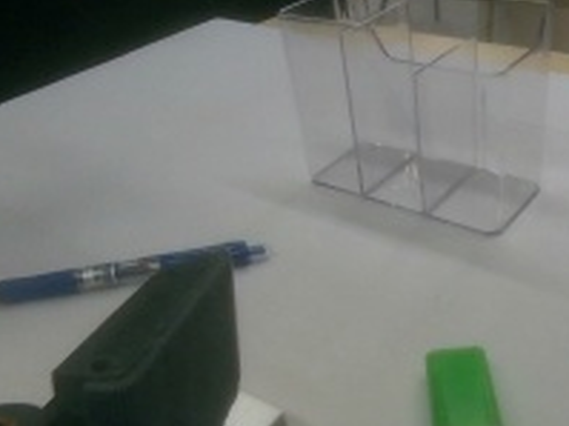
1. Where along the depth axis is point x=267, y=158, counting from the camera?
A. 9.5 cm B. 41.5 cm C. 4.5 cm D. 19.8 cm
B
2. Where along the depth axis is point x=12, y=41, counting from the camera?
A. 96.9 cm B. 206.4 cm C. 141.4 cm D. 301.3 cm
A
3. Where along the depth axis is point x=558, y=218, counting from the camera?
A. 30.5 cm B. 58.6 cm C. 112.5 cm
A
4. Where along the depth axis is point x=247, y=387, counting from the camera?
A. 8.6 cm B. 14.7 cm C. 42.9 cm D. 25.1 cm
D
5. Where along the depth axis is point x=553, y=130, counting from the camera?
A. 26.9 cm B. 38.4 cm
B
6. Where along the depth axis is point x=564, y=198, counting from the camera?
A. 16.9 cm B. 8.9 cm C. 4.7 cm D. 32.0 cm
D
